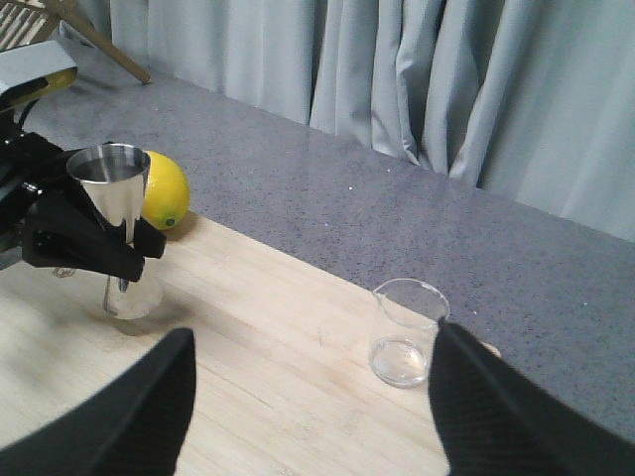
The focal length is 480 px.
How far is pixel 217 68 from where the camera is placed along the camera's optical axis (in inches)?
34.66

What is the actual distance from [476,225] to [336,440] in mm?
361

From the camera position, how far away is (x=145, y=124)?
0.731 m

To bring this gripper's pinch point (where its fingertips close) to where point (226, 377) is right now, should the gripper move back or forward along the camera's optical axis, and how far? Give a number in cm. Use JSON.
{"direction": "forward", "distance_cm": 21.4}

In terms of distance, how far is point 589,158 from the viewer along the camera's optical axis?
58.5cm

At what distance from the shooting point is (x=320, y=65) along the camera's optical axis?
745 millimetres

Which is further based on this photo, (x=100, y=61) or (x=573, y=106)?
(x=100, y=61)

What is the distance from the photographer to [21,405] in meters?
0.298

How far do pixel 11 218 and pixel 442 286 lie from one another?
1.184ft

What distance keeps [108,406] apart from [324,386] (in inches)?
10.61

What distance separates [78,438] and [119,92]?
857 millimetres

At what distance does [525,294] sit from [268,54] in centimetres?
54.6

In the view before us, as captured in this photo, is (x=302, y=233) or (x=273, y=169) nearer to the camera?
(x=302, y=233)

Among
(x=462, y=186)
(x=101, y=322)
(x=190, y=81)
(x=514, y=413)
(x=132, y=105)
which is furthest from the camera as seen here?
(x=190, y=81)

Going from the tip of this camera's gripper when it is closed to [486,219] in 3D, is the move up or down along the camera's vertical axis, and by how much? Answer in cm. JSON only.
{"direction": "up", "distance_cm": 4.1}

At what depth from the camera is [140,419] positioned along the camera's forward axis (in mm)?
80

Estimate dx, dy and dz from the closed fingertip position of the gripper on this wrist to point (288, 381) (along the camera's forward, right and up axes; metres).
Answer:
(0.217, -0.023, -0.074)

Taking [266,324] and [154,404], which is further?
[266,324]

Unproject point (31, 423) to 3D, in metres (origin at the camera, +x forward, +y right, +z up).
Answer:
(0.288, -0.170, -0.116)

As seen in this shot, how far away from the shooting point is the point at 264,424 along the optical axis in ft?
0.997

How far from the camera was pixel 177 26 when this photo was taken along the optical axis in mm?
872

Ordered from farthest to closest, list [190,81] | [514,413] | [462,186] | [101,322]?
[190,81] → [462,186] → [101,322] → [514,413]

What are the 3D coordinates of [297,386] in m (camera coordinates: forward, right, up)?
(0.331, -0.016, -0.108)

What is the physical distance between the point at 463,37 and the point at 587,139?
193 mm

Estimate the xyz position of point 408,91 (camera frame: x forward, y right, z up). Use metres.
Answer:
(0.660, 0.118, 0.184)

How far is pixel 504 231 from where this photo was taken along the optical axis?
581mm

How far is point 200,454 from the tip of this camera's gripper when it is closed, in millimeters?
205
